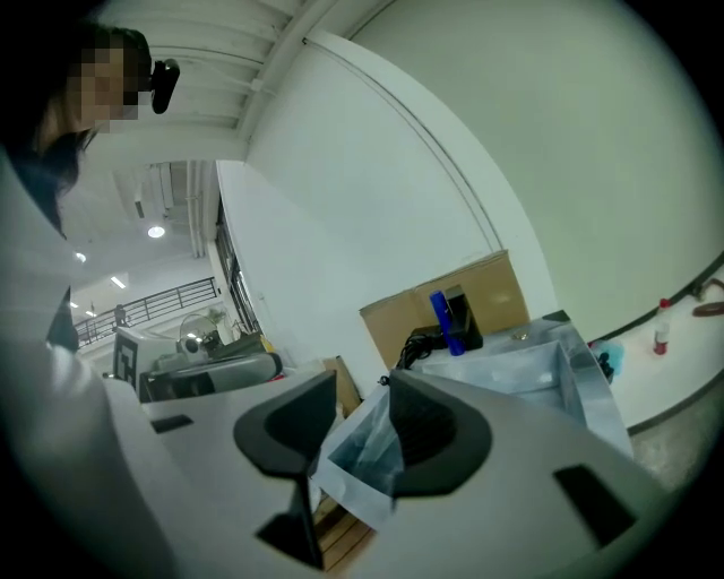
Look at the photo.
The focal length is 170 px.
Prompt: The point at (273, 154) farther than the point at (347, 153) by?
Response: Roughly 31.1 cm.

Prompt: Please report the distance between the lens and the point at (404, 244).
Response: It's 56.9 cm away.

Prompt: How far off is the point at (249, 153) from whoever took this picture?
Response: About 112.0 cm from the camera.

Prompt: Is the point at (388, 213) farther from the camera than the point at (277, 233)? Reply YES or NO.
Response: NO

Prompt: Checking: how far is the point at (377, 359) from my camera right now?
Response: Roughly 80.7 cm from the viewpoint.

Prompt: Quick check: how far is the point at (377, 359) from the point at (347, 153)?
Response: About 94.0 cm apart.

